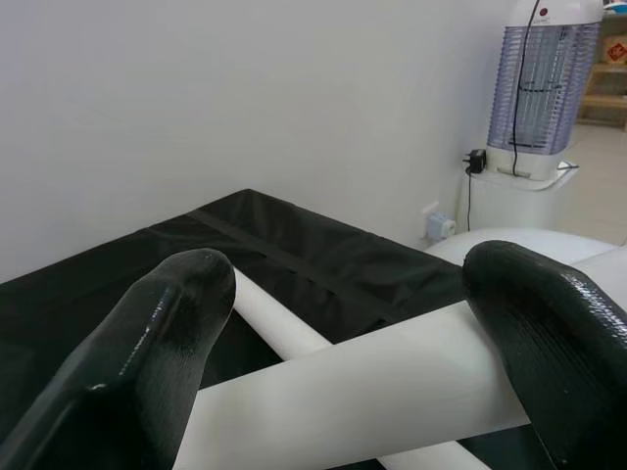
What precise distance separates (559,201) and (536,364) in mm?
1106

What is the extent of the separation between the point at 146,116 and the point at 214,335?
41.0cm

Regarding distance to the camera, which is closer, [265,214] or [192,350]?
[192,350]

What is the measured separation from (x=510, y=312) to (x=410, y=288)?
26.6cm

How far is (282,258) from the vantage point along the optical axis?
0.395 metres

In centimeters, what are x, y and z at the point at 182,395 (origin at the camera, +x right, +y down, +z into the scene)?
(-2.5, 3.0, 7.4)

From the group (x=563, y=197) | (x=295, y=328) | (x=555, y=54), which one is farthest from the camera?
(x=563, y=197)

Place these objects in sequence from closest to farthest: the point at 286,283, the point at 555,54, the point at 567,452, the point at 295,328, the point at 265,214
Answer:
the point at 567,452
the point at 295,328
the point at 286,283
the point at 265,214
the point at 555,54

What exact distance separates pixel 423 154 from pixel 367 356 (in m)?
0.854

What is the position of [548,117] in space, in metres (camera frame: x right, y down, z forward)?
(0.505, -0.258, 0.869)

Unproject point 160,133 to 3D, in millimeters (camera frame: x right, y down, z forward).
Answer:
(-182, -115, 453)

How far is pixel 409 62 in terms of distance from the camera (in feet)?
2.595

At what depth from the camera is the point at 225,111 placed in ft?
1.668

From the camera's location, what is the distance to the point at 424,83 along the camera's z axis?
830 millimetres

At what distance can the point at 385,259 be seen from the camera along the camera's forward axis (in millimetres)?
384

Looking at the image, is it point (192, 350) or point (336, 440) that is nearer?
point (192, 350)

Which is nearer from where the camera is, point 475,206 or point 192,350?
point 192,350

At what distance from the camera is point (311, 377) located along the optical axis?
0.107 meters

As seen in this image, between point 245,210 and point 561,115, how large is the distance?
2.445ft

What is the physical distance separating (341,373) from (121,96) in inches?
16.34

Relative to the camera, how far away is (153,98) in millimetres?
435

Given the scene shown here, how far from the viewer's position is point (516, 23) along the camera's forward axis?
2.697ft

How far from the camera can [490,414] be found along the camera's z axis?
0.086m
